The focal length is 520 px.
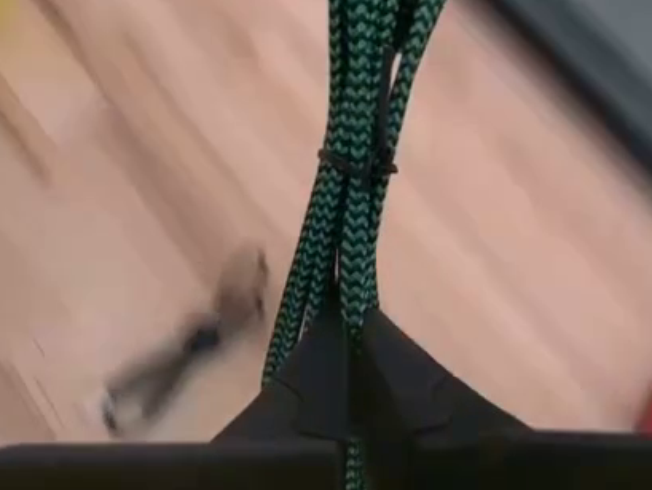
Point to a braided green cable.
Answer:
[348,193]

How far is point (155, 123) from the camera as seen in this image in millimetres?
321

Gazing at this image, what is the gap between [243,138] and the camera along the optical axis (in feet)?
1.08

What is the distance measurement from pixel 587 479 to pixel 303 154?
30.7 centimetres

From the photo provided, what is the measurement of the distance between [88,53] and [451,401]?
34.1 cm

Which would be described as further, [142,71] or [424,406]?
[142,71]

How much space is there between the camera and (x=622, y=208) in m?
0.36

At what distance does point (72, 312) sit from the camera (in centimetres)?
28.1

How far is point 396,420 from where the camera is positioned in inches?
2.74

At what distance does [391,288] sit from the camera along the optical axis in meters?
0.32

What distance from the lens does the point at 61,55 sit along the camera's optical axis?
0.32m

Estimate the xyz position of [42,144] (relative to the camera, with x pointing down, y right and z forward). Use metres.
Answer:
(-0.061, -0.173, 0.304)

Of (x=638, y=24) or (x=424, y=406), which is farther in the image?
(x=638, y=24)

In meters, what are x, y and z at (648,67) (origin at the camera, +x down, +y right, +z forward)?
(-0.140, 0.254, 0.422)

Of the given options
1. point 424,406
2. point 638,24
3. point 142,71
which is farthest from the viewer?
point 638,24

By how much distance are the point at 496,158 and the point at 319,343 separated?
301mm

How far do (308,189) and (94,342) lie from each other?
154 millimetres

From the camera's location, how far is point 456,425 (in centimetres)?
6.3
